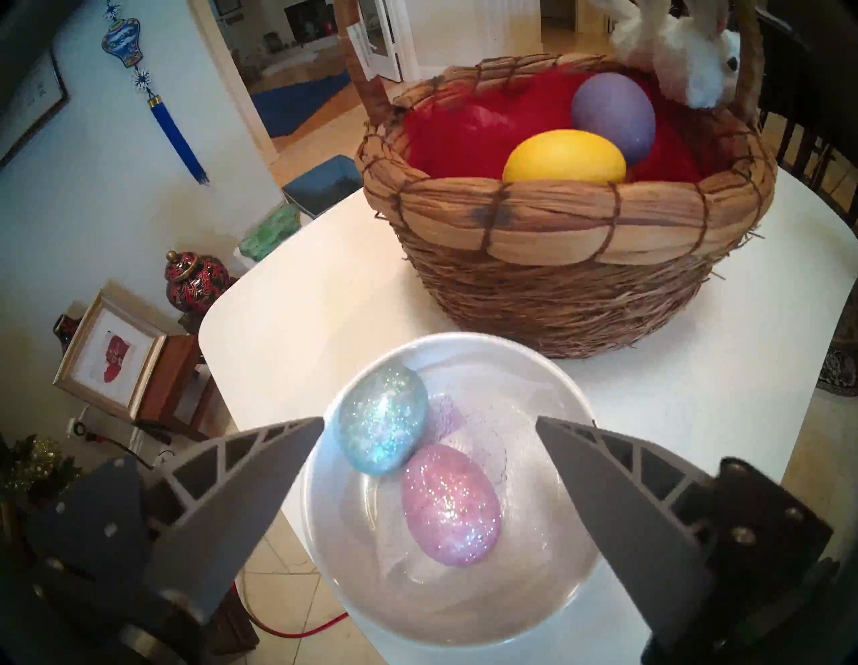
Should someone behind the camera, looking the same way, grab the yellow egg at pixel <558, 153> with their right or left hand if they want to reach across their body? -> Left
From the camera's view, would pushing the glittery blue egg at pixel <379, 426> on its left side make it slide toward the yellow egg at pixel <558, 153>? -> Yes
